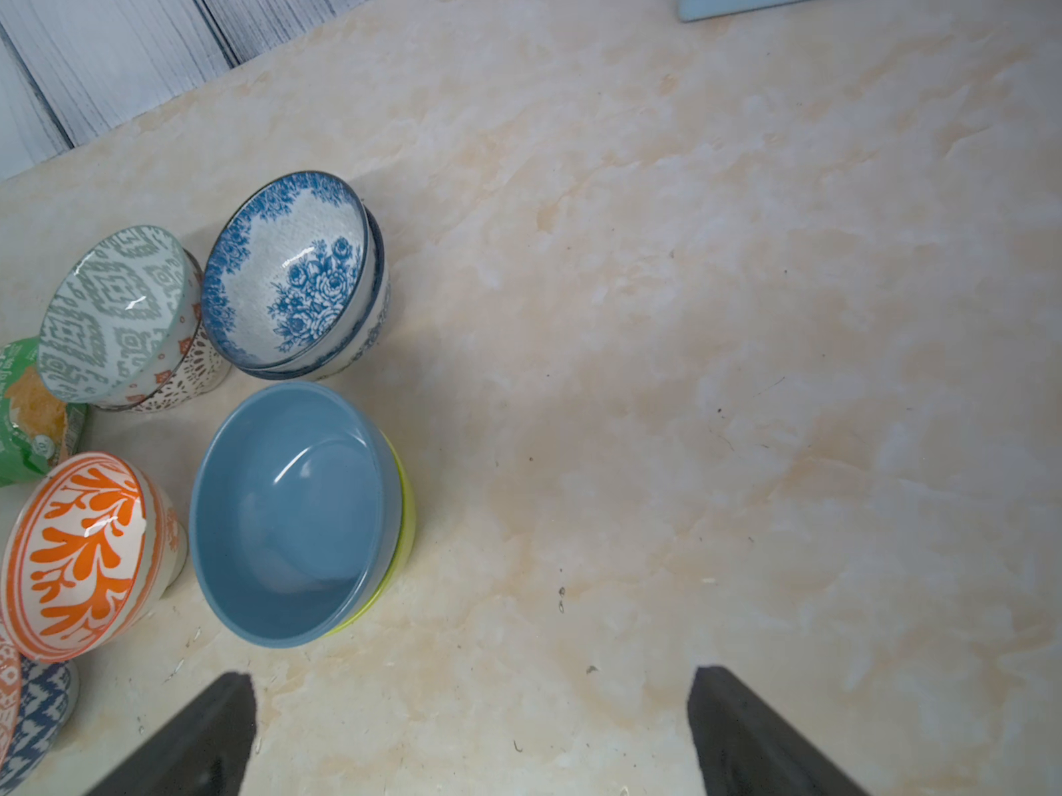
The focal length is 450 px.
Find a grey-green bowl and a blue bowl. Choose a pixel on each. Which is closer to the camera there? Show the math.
Grey-green bowl: at (116, 310), depth ≈ 31.8 cm
Blue bowl: at (287, 510), depth ≈ 25.6 cm
Comparison: 25.6 < 31.8
Answer: blue bowl
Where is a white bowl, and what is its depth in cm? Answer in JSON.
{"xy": [186, 380], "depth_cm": 29.2}
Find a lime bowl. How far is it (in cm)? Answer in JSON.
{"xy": [406, 525], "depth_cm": 22.6}
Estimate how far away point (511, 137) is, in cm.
31.4
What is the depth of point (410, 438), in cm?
27.7
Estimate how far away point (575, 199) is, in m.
0.29
